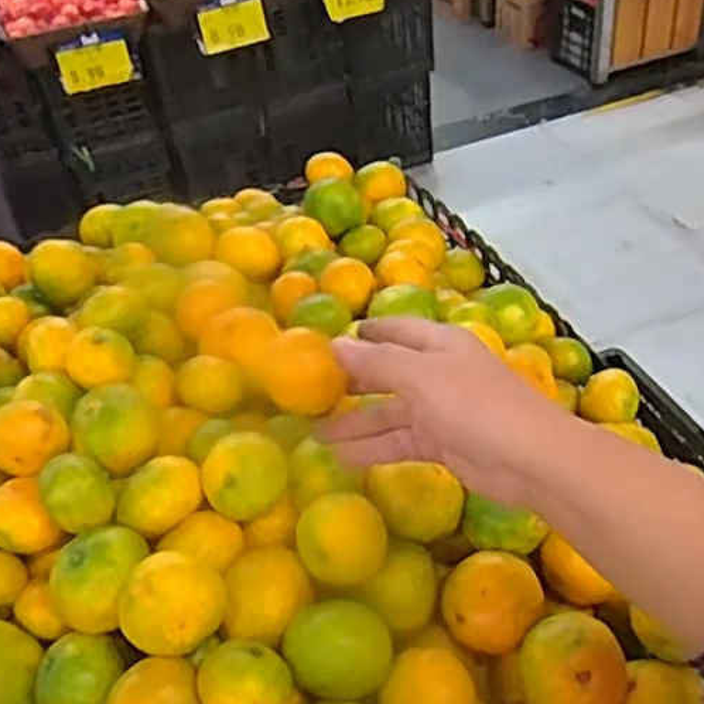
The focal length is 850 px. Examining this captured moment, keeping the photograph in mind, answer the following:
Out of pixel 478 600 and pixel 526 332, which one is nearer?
pixel 478 600

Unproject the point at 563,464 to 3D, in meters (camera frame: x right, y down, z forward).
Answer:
(0.087, 0.046, 0.345)

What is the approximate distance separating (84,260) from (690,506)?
1.944 ft

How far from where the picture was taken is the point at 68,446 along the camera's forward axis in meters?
0.52

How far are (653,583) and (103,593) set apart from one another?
0.914 feet

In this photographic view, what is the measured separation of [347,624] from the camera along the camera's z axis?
16.89 inches

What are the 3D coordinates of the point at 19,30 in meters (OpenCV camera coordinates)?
(-1.016, -0.982, 2.632)

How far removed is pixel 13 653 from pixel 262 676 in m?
0.15

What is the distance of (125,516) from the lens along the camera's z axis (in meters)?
0.48

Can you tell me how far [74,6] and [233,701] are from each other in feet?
8.77

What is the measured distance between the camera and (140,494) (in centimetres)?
48.4

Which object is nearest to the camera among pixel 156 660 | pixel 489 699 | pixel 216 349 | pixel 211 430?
pixel 156 660

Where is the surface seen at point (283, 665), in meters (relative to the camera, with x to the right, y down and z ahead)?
(-0.034, 0.157, 0.424)

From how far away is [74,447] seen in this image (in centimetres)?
52.0

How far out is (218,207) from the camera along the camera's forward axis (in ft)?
3.12

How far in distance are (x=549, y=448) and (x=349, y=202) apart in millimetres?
518

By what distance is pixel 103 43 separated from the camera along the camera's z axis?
2683 mm

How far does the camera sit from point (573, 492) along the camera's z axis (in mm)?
344

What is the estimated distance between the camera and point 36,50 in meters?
2.66

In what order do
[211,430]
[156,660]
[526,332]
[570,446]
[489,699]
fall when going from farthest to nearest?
[526,332], [211,430], [489,699], [156,660], [570,446]

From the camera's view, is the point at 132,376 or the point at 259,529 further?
the point at 132,376

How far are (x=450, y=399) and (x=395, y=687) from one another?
0.17 m
